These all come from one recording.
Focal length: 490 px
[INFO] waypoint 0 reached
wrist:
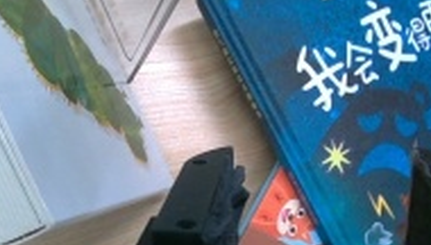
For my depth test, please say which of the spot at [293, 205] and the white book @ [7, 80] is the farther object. spot at [293, 205]
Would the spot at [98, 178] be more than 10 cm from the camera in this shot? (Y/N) Y.
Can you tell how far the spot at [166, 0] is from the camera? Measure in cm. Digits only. 17.5
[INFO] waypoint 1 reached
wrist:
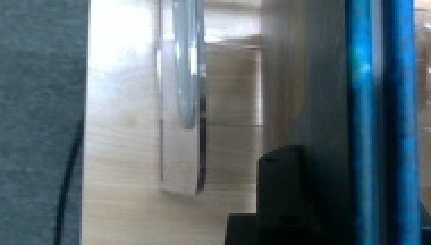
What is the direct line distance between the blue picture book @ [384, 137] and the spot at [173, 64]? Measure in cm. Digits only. 27.4
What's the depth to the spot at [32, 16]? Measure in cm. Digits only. 95.6
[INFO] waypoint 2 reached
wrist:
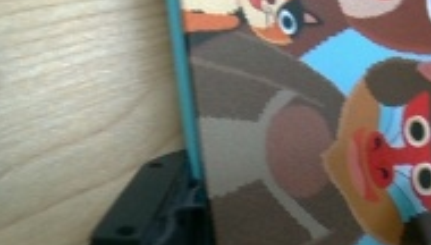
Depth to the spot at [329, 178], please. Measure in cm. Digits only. 9.7
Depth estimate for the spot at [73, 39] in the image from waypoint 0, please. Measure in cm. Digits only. 18.8
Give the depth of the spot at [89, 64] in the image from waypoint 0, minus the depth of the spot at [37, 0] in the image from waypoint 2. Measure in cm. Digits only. 8.4
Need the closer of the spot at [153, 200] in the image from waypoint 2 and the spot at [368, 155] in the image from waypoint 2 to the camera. spot at [153, 200] in the image from waypoint 2
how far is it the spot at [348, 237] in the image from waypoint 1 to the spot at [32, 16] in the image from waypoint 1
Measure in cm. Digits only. 97.6
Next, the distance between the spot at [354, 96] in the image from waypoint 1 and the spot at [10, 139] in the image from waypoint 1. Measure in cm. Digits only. 94.6
